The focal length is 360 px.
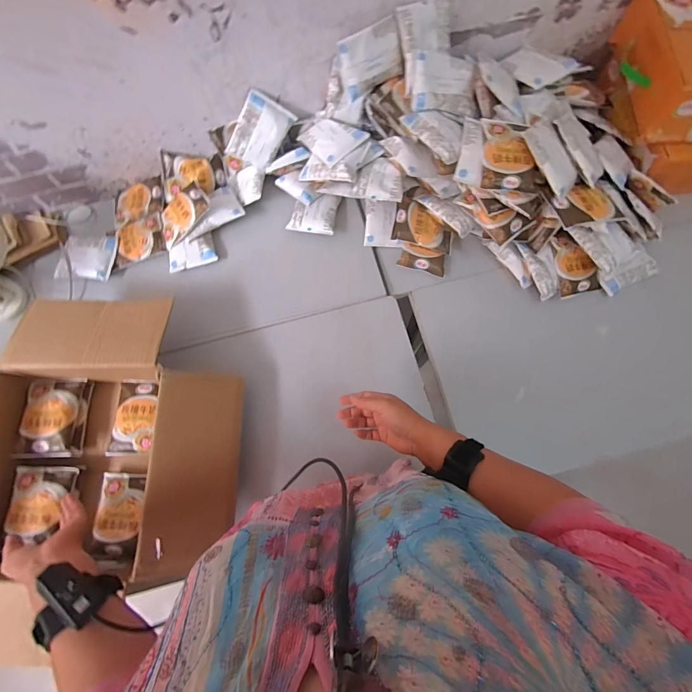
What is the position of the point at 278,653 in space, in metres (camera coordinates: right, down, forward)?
(-0.041, 0.184, 0.217)

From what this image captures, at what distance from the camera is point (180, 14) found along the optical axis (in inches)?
21.13

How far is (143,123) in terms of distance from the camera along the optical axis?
67.6 centimetres

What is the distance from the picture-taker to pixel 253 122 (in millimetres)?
707

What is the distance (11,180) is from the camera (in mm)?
710

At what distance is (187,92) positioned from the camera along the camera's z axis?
2.128 feet

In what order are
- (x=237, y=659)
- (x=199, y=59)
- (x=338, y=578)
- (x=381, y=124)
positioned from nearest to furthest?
1. (x=237, y=659)
2. (x=338, y=578)
3. (x=199, y=59)
4. (x=381, y=124)

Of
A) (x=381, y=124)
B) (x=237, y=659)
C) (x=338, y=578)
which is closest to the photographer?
(x=237, y=659)

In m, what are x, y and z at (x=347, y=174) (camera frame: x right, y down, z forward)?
(0.003, -0.328, 0.693)

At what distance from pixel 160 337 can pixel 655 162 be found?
99.3 cm

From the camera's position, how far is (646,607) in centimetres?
18.9

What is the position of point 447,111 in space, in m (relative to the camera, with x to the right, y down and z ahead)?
(0.186, -0.432, 0.666)

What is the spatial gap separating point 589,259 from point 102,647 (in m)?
0.936

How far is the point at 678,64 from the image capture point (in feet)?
2.020

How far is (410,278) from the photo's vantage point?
2.440ft

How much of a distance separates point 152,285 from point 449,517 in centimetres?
69.9

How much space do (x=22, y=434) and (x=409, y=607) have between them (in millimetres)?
718

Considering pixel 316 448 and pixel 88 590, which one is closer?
pixel 88 590

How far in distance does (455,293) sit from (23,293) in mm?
903

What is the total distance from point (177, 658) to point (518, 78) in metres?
0.934

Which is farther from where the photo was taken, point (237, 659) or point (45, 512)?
point (45, 512)

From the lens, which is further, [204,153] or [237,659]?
[204,153]

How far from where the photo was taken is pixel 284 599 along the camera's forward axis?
25.0 cm
